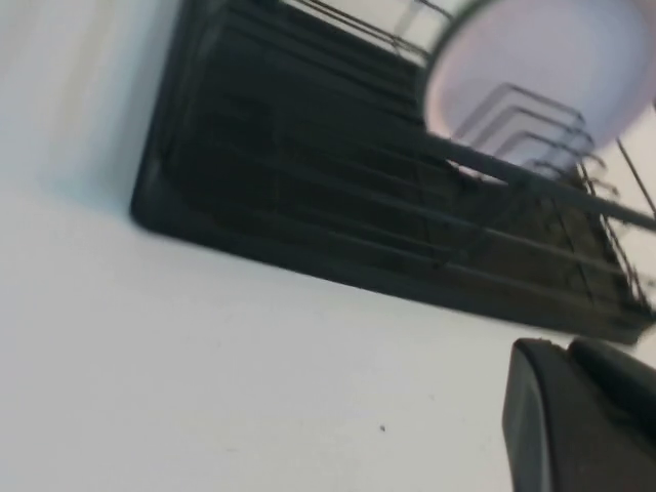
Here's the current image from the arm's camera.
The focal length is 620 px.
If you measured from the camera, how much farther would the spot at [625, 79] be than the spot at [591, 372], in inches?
Roughly 15.3 inches.
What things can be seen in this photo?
A black rack, a pale plate-like round object, a white surface, and part of a dark gripper
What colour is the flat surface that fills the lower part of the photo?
White
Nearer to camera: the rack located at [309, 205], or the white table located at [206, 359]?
The white table.
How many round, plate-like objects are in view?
One
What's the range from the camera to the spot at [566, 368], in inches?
Roughly 3.9 inches.
